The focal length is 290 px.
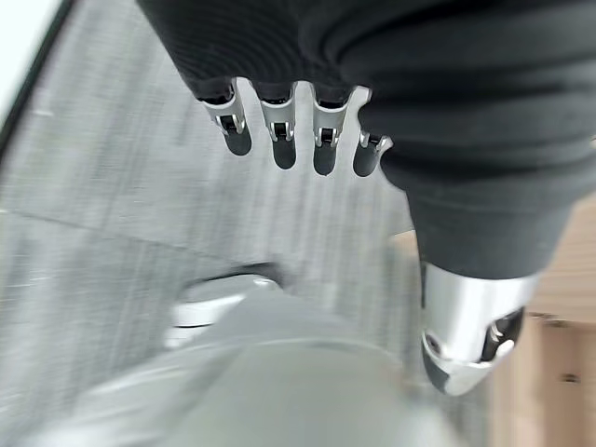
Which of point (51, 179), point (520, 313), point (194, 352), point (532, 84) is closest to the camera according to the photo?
point (532, 84)

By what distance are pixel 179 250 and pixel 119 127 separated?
0.28 metres

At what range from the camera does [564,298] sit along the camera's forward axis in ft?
1.99

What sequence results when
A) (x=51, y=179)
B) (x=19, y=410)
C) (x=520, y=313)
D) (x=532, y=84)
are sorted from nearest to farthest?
(x=532, y=84)
(x=520, y=313)
(x=19, y=410)
(x=51, y=179)

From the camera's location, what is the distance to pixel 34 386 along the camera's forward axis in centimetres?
46.9

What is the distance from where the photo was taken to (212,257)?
23.86 inches

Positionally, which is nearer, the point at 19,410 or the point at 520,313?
the point at 520,313

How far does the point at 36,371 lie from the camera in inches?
18.63

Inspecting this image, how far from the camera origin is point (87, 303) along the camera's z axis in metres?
0.51

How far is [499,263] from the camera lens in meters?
0.07

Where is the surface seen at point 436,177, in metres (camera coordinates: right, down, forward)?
(0.030, -0.014, 0.066)

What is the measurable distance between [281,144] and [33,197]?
1.883 feet

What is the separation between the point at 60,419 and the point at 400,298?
0.72 meters

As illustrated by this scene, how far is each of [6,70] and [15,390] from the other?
0.52m

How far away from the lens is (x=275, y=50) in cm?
7.2

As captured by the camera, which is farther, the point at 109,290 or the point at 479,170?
the point at 109,290

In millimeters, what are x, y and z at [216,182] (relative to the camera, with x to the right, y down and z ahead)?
(-194, -125, 637)

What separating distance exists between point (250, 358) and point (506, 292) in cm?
17.4

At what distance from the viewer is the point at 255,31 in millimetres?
68

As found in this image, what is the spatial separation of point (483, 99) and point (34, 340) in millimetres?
668

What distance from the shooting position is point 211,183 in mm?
633

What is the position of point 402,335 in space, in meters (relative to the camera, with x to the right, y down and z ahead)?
(0.249, 0.244, 0.743)
